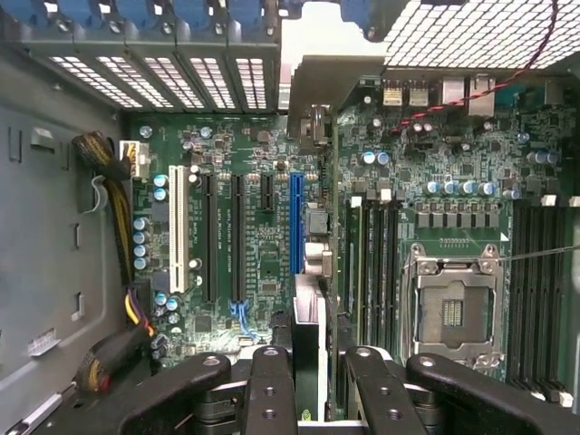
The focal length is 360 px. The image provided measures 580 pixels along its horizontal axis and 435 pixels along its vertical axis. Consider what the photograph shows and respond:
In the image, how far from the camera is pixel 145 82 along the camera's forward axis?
7.31 inches

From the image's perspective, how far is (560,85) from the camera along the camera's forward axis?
0.767ft

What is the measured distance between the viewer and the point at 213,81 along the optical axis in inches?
7.32

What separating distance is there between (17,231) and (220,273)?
0.128 metres

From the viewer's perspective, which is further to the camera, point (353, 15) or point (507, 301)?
point (507, 301)

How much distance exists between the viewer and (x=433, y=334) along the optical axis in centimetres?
26.0

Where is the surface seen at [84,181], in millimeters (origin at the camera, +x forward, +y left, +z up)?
(202, 117, 23)

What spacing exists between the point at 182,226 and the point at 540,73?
253 millimetres

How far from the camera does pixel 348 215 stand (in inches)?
9.96

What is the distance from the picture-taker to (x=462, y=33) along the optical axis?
0.174m

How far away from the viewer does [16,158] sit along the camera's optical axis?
0.487 feet

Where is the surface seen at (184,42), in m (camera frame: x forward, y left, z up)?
(0.142, 0.042, 0.072)

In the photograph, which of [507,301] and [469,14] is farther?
[507,301]

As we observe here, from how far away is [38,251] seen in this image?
0.163 meters

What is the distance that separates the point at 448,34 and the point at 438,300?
0.174m

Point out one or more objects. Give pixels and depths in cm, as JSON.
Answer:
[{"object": "processor socket", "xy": [453, 313], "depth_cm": 26.0}, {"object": "gpu", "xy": [309, 336], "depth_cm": 12.5}]

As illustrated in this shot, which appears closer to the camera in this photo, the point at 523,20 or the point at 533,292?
the point at 523,20

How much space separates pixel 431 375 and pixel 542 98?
22.8 centimetres
